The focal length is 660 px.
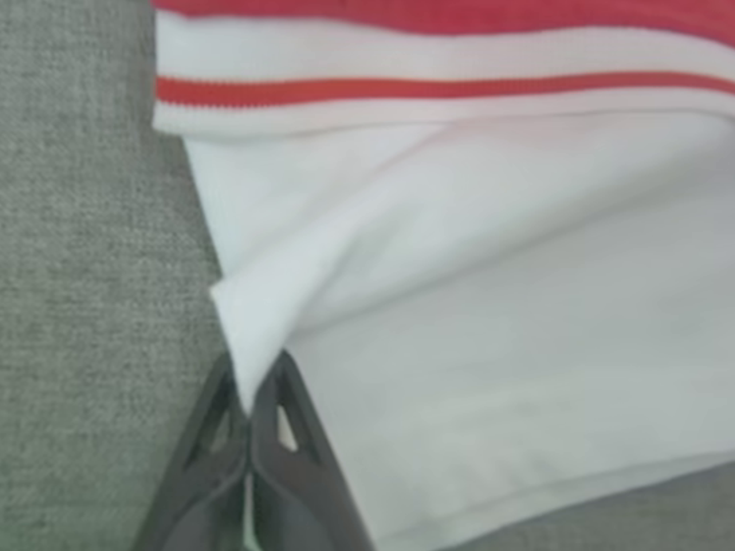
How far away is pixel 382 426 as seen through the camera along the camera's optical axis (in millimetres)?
112

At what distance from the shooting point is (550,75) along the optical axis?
136 mm

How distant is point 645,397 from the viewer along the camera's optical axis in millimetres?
134

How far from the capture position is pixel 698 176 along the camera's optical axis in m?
0.14

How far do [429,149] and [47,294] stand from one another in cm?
7.2

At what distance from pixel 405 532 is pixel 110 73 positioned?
0.10 meters

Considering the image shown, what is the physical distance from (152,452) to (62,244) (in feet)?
0.12

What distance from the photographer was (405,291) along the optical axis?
11.9cm

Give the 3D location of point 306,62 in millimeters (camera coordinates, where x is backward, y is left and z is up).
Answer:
(-120, 11, 38)

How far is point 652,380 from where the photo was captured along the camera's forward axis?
13.6 centimetres

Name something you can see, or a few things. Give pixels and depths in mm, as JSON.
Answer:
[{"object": "white sleeve", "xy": [563, 349], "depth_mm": 130}]

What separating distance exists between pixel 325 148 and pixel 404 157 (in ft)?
0.05

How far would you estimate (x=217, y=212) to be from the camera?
0.373 feet

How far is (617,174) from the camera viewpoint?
0.429 feet

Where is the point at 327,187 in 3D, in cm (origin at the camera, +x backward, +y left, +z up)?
(-12.0, 0.7, 1.6)

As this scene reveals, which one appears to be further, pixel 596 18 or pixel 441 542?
pixel 596 18

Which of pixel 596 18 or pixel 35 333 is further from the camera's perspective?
pixel 596 18
